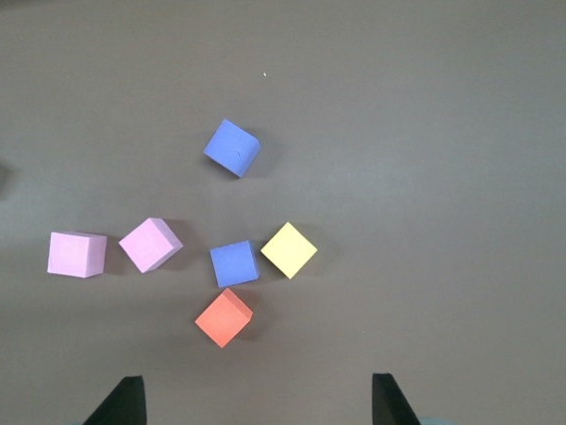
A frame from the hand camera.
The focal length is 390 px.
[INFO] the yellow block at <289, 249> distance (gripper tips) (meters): 0.415
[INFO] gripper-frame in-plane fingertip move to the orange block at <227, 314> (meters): 0.071 to the left / 0.099 down
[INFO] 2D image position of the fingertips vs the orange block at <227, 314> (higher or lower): lower
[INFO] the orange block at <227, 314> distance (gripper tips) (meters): 0.428
